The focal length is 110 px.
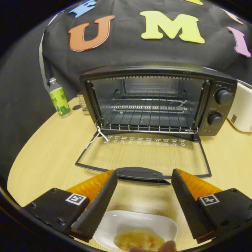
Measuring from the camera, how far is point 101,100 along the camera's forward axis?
29.0 cm

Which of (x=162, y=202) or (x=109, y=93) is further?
(x=109, y=93)

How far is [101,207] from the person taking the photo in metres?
0.08

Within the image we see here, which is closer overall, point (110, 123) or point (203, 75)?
point (203, 75)

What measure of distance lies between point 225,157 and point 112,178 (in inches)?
10.43

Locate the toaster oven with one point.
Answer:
[157, 102]

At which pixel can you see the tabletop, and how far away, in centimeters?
(241, 164), 15.5 centimeters

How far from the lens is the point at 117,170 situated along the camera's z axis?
0.595 ft

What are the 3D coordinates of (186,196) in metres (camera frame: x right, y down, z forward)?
(0.051, 0.074, 0.074)

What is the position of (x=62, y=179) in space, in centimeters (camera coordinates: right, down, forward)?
(-16.5, 14.4, 22.1)

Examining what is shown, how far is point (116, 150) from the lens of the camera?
0.918ft

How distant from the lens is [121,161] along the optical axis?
9.72 inches

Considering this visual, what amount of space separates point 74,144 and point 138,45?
579 millimetres

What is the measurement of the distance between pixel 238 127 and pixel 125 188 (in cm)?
39.3

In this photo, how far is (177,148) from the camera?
25.1 centimetres

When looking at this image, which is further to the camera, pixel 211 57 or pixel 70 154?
pixel 211 57

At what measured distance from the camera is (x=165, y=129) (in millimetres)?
251

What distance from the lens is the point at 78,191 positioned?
0.09 meters

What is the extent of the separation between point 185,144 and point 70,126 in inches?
15.67
